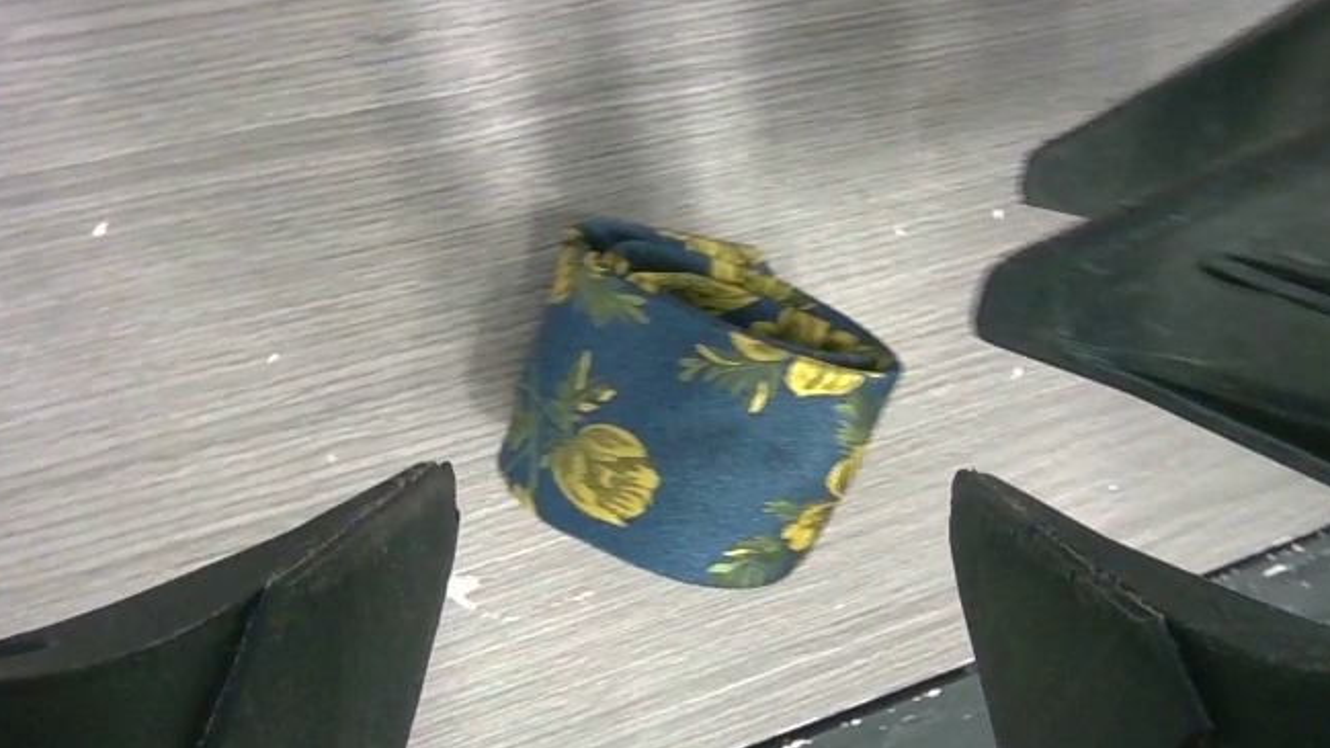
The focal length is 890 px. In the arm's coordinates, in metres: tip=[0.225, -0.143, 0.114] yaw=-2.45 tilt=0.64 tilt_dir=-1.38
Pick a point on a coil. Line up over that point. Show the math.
Coil: pixel (697, 404)
Spot straight below the gripper: (636, 402)
Gap right in the picture ≈ 0.012 m
Gap up in the picture ≈ 0.000 m
Picture right, in the arm's axes = (cos(yaw), sin(yaw)) = (cos(-2.45), sin(-2.45)) = (-0.770, -0.638)
Picture up, in the arm's axes = (-sin(yaw), cos(yaw)) = (0.638, -0.770)
Move = gap right × picture right + gap up × picture up = 0.012 × (-0.770, -0.638) + 0.000 × (0.638, -0.770) = (-0.009, -0.008) m
Target = tip + move = (0.225, -0.143) + (-0.009, -0.008) = (0.216, -0.151) m
Distance to move = √((-0.009)² + (-0.008)²) = 0.012 m
Lined up already (within 0.02 m)? 0.012 < 0.02, so yes
